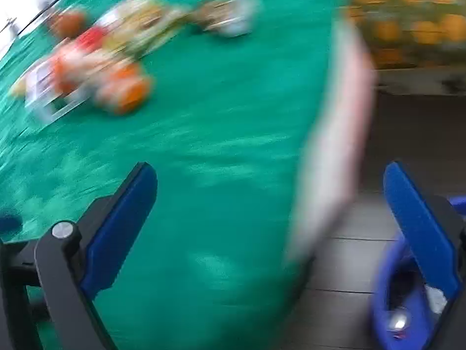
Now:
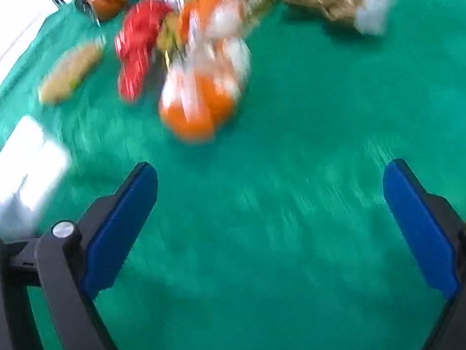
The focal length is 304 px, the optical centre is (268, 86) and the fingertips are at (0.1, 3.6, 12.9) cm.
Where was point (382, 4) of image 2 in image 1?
[248, 15]
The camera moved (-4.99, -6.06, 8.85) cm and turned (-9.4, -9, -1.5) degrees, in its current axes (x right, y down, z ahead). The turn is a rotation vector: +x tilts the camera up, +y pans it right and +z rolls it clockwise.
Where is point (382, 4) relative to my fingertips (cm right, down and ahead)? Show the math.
Same point in image 1: (248, 15)
Lens distortion: too large to triangulate
Depth by eye ≈ 18.0 cm
Right of the camera ≈ 7.3 cm
Down from the camera ≈ -5.2 cm
Offset = (right, down, depth) - fingertips = (7.3, -5.2, 18.0) - (0.1, 3.6, 12.9) = (7.2, -8.8, 5.1) cm
Would the fingertips close on that exact spot? no
